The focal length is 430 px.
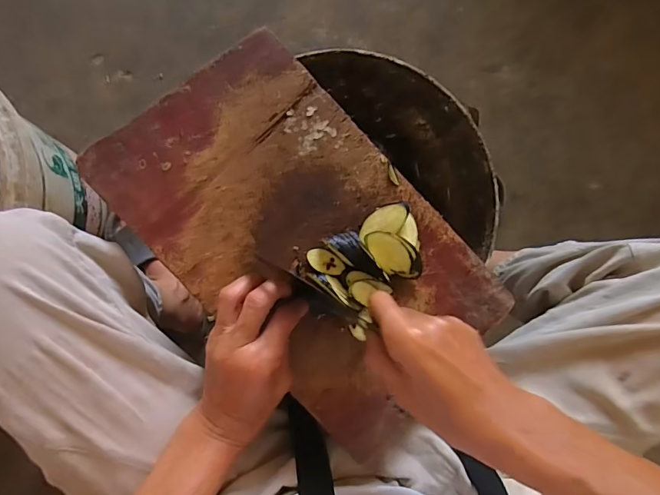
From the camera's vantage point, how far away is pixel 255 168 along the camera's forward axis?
38.4 cm

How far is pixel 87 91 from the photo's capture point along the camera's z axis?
2.294ft

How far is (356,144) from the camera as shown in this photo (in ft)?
1.312

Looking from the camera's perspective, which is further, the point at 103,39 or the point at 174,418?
the point at 103,39

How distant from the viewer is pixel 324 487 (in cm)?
37.7

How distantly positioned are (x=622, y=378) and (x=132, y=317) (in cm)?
43.1

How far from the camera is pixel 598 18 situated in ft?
2.572

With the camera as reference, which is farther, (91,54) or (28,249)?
(91,54)

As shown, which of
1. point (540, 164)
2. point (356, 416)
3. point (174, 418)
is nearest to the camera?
point (174, 418)

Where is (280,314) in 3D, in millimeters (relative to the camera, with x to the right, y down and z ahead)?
(-40, 53, 339)

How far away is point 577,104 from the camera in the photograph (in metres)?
0.810

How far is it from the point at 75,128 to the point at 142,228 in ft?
1.519

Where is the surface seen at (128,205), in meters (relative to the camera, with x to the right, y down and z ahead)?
(-0.173, -0.036, 0.361)

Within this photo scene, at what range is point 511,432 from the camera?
0.277 metres

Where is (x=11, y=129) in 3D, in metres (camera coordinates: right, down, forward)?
(-0.307, -0.114, 0.398)

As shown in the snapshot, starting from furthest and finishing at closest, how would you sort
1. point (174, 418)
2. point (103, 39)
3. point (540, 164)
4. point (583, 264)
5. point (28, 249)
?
point (540, 164), point (103, 39), point (583, 264), point (174, 418), point (28, 249)

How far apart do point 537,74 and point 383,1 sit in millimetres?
305

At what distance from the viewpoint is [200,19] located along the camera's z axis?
733 mm

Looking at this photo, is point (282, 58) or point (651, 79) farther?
point (651, 79)

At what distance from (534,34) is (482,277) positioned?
23.29 inches

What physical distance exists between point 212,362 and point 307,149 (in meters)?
0.201

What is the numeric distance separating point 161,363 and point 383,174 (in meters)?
0.255

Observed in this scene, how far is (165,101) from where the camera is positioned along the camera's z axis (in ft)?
1.214
